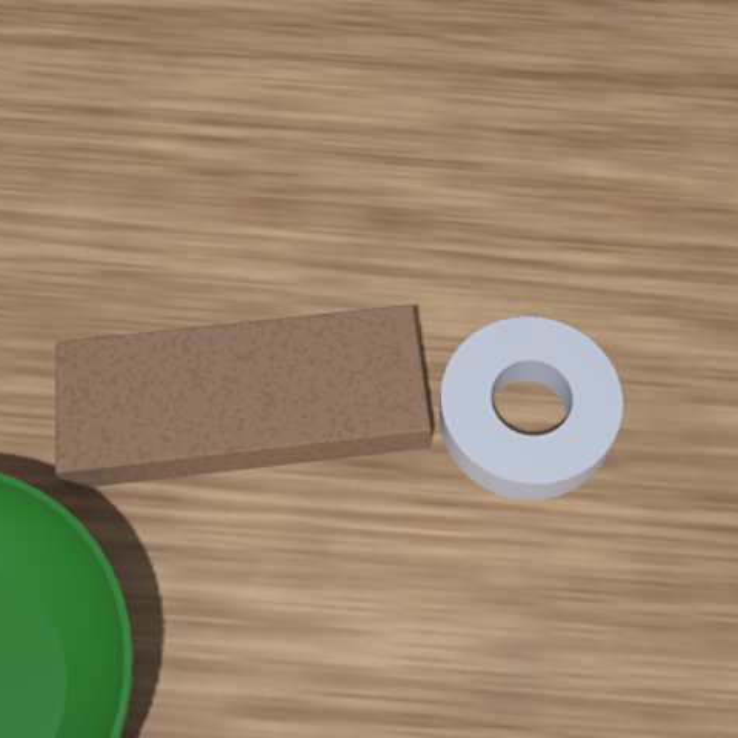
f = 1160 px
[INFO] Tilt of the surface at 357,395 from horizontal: 0°
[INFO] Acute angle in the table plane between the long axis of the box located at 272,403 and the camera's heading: 86°
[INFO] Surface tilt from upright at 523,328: 90°
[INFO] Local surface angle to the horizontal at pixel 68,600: 34°
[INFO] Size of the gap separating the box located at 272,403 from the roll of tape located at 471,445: 0.5 cm
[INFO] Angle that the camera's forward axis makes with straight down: 25°
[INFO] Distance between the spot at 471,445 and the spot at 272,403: 7.7 cm
